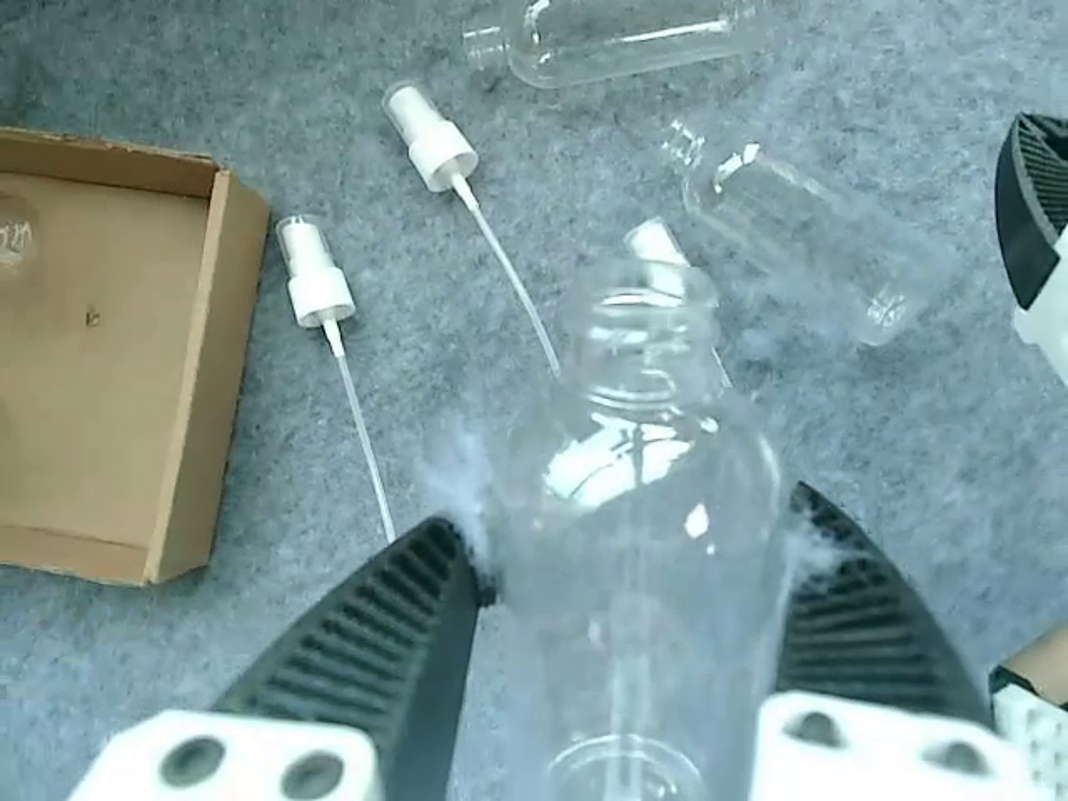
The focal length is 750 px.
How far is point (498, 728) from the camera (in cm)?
29.4
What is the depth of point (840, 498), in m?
0.292
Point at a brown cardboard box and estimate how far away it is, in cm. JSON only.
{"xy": [197, 384], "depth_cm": 27.0}
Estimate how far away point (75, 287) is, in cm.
31.5
